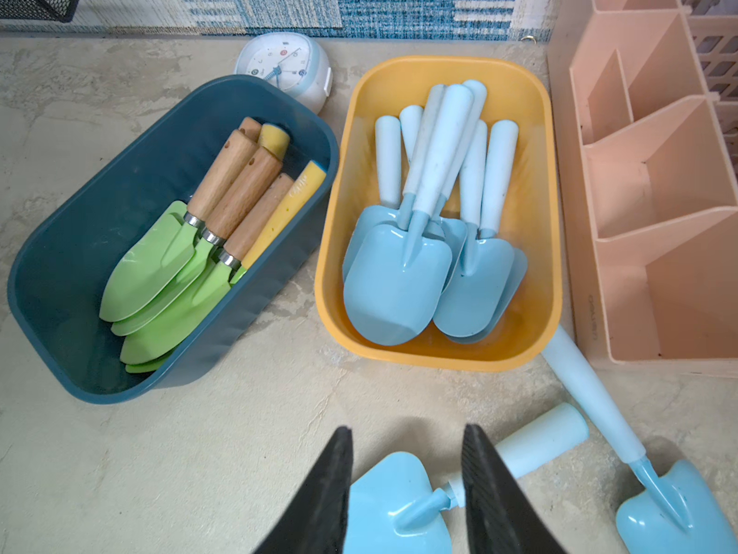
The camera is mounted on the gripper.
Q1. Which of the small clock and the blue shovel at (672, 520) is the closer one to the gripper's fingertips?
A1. the blue shovel

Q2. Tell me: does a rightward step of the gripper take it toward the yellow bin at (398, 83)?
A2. no

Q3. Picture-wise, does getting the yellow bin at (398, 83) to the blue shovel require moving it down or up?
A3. down

